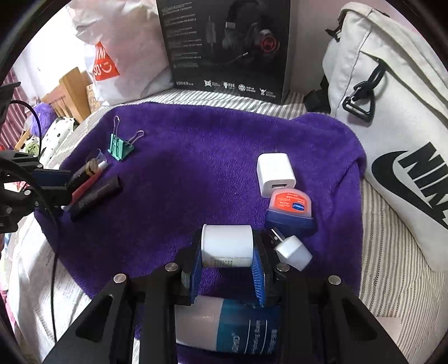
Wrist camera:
**Question:** What is the distance between the camera and the spot at pixel <285, 116>, in cm? Round it. Reply in plain English.
**Answer:** The distance from the camera to the spot at pixel <285, 116> is 22 cm.

**Question:** What is the distance between the camera and the spot at pixel <335, 258>, in cm? Round it. Reply in plain English.
**Answer:** The distance from the camera to the spot at pixel <335, 258> is 10 cm.

**Question:** What is the distance between the camera and the white cylinder seen at <227, 243>, in cm? Round it. Reply in plain English.
**Answer:** The distance from the camera to the white cylinder seen at <227, 243> is 10 cm.

**Question:** What is the distance between the camera and the spot at pixel <195, 205>, in cm? Round it. Reply in plain English.
**Answer:** The distance from the camera to the spot at pixel <195, 205> is 15 cm.

**Question:** What is the distance between the camera and the spot at pixel <301, 286>, in cm? Round it. Reply in plain English.
**Answer:** The distance from the camera to the spot at pixel <301, 286> is 6 cm.

